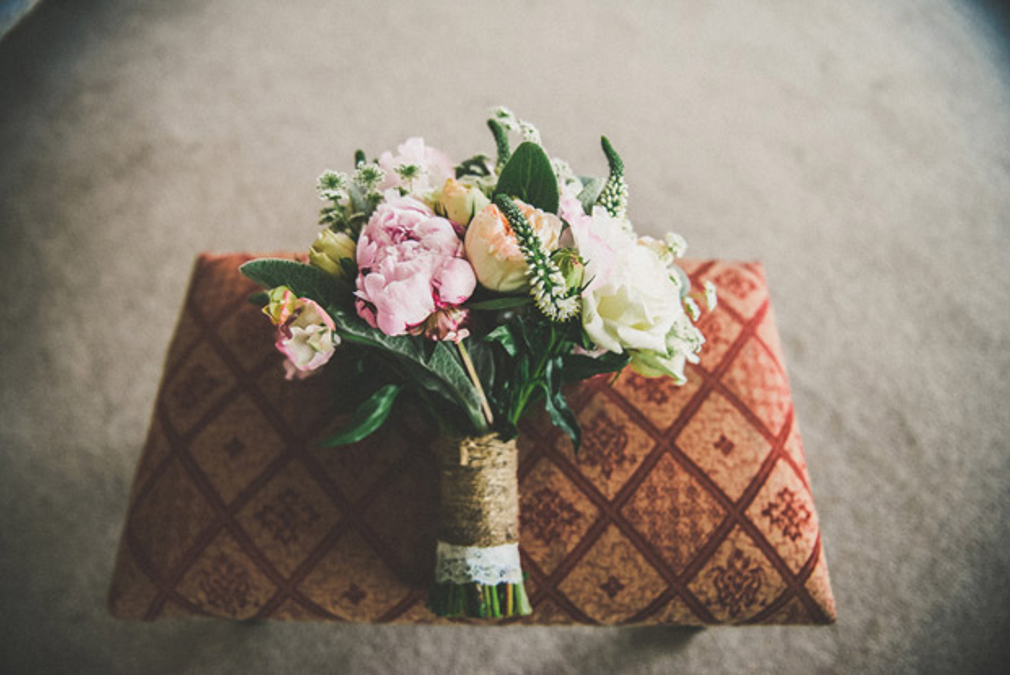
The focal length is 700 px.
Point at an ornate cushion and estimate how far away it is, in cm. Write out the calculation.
Position in the image: (373, 499)
Endpoints: (134, 485), (808, 489)
Apparent span = sqrt((808 - 134)^2 + (489 - 485)^2) = 674 px
Real span: about 53.6 cm
Distance from the camera = focal length * real span / apparent span = 700 * 53.6 / 674 = 55.7 cm
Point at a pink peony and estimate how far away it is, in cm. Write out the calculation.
Position in the image: (409, 266)
Endpoints: (401, 335), (414, 199)
Apparent span = sqrt((414 - 401)^2 + (335 - 199)^2) = 137 px
Real span: about 6.9 cm
Distance from the camera = focal length * real span / apparent span = 700 * 6.9 / 137 = 35.3 cm
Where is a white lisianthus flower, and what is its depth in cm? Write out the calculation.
Position in the image: (624, 289)
Endpoints: (593, 209), (657, 354)
Apparent span = sqrt((657 - 593)^2 + (354 - 209)^2) = 158 px
Real span: about 8.7 cm
Distance from the camera = focal length * real span / apparent span = 700 * 8.7 / 158 = 38.5 cm
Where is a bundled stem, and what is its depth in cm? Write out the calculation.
Position in the image: (478, 532)
Endpoints: (478, 437), (479, 617)
Apparent span = sqrt((479 - 478)^2 + (617 - 437)^2) = 180 px
Real span: about 12.4 cm
Distance from the camera = focal length * real span / apparent span = 700 * 12.4 / 180 = 48.2 cm
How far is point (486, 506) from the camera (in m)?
0.49
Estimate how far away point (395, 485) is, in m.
0.56
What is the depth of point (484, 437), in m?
0.47
